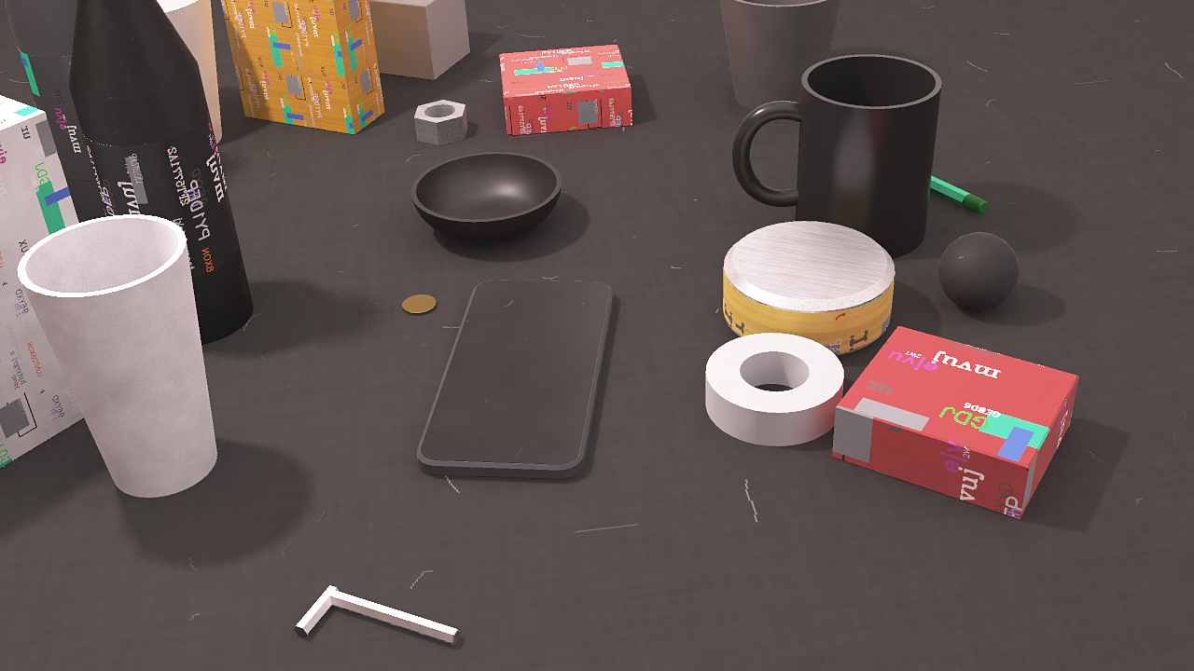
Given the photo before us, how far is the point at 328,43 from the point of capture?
2.779ft

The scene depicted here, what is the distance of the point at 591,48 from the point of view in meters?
0.91

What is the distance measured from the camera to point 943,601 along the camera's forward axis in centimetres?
50.3

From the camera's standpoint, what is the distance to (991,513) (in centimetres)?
54.3

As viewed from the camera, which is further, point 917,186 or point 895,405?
point 917,186

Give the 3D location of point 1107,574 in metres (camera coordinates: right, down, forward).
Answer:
(0.201, 0.094, 0.511)

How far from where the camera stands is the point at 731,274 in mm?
647

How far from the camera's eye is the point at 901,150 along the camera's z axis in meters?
0.68

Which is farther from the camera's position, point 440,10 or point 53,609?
point 440,10

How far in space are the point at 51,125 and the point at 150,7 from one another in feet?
0.57

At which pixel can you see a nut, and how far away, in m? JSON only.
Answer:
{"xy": [440, 122], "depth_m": 0.852}

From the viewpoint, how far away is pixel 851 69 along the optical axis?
2.380ft

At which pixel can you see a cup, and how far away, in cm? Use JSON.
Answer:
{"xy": [129, 346], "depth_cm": 52.4}

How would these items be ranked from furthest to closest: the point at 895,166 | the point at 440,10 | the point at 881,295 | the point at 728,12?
1. the point at 440,10
2. the point at 728,12
3. the point at 895,166
4. the point at 881,295

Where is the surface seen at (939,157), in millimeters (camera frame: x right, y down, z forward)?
(215, -112, 815)

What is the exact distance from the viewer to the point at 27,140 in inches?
21.94

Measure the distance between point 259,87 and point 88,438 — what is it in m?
0.35

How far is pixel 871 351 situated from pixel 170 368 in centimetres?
33.0

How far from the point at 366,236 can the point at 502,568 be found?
11.68 inches
